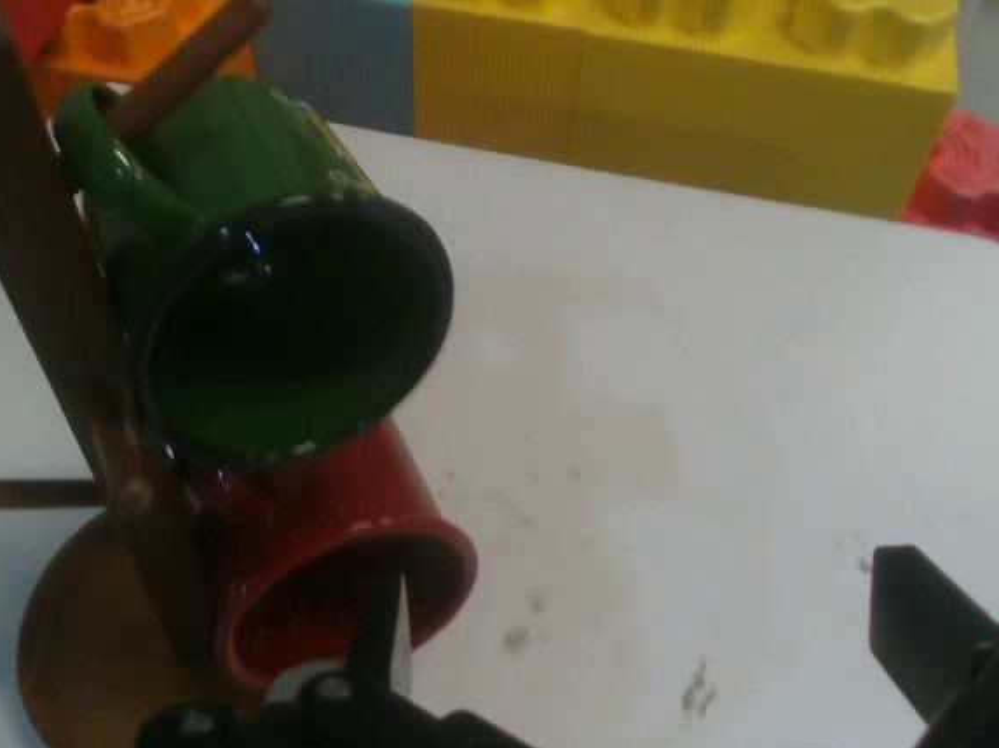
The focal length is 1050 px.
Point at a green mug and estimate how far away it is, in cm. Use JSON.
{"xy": [279, 293], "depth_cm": 33.3}
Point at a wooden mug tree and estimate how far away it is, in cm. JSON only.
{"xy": [117, 625], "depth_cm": 44.6}
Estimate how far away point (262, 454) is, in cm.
29.3
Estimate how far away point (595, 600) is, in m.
0.478
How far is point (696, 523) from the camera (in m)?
0.501
